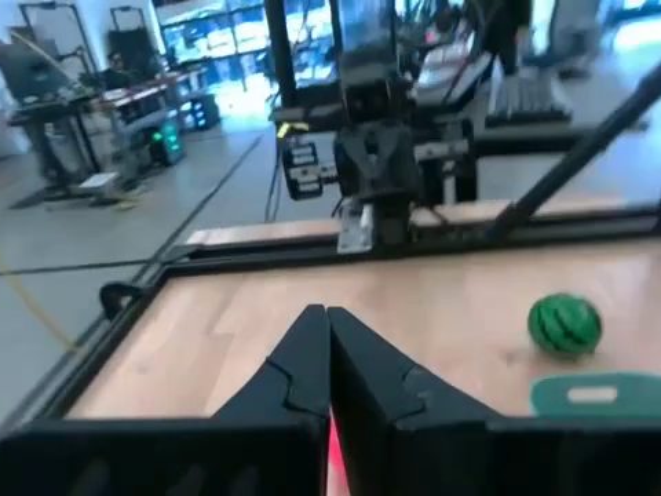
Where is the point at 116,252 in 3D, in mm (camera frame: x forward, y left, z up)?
(2936, 1471, -33)

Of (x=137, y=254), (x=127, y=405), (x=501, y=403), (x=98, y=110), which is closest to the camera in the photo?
(x=501, y=403)

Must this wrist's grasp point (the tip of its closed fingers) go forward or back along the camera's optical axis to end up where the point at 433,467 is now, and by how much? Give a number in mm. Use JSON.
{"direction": "back", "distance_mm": 61}

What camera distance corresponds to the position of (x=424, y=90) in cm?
99.6

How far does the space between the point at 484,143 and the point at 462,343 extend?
584 mm

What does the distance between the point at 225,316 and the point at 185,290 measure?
0.379 ft

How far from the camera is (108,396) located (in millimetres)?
476

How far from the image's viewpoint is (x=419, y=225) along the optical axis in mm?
707

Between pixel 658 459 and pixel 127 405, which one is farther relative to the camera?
pixel 127 405

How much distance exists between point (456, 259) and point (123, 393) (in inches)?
17.98

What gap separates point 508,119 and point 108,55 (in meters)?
4.590

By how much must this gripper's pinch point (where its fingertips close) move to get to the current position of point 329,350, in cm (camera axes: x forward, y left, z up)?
(-2.7, 0.0, 0.1)

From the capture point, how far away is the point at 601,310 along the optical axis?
497mm

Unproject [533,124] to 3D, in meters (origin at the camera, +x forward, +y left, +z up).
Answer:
(0.931, -0.403, 0.246)

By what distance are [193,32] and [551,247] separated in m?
5.041

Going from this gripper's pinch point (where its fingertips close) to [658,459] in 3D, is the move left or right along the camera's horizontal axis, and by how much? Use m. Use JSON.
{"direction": "right", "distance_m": 0.027}

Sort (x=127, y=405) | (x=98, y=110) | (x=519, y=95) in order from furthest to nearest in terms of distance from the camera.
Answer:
(x=98, y=110)
(x=519, y=95)
(x=127, y=405)

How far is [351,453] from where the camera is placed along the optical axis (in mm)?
83

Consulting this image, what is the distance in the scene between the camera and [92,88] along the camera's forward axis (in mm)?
3839

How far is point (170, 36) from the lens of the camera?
468.3 centimetres

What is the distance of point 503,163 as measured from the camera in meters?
1.000

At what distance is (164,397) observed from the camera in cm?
46.3

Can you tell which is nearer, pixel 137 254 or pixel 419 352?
pixel 419 352

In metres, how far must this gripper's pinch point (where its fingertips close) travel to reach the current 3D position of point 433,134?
0.372

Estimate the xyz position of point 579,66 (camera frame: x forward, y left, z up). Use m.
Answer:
(1.336, -0.704, 0.516)

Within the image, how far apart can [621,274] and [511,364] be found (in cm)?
21.5
